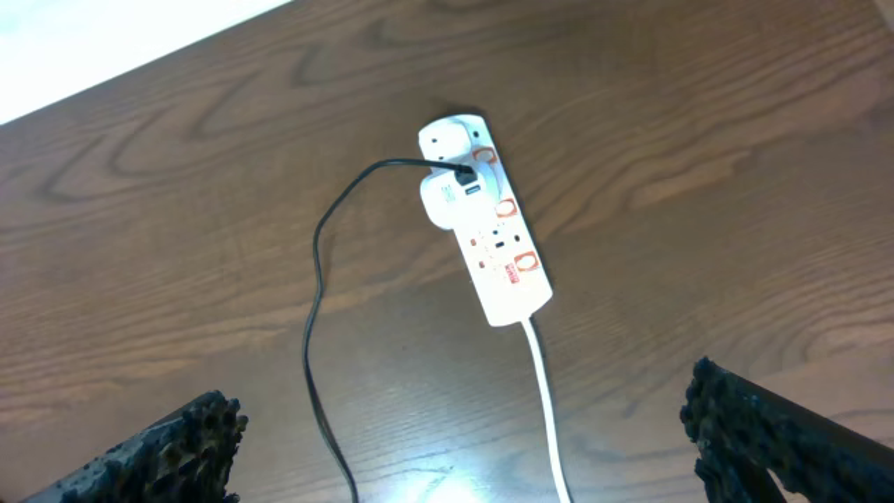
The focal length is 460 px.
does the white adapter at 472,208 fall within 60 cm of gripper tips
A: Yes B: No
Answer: A
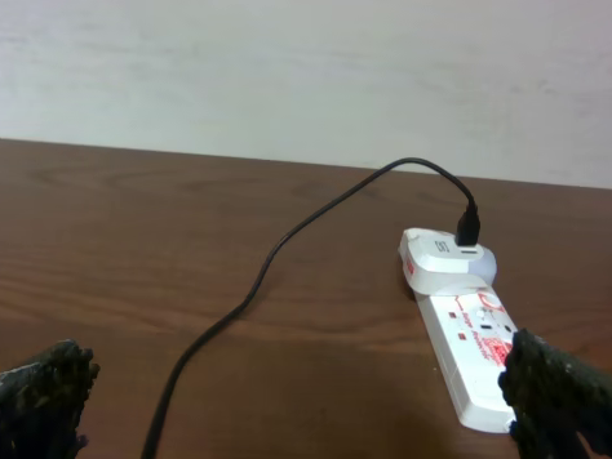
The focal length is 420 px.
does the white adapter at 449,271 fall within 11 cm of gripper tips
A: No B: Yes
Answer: A
